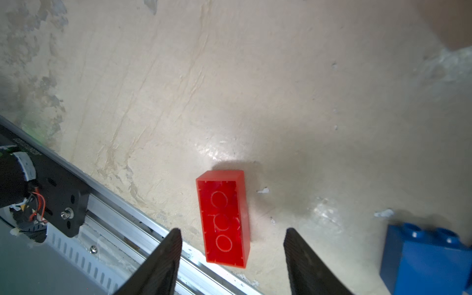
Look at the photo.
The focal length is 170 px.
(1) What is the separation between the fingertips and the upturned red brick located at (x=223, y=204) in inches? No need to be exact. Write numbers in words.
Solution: One inch.
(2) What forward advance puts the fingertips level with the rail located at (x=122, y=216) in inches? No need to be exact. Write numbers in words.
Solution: Three inches.
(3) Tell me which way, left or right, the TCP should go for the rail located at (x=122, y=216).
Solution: Left.
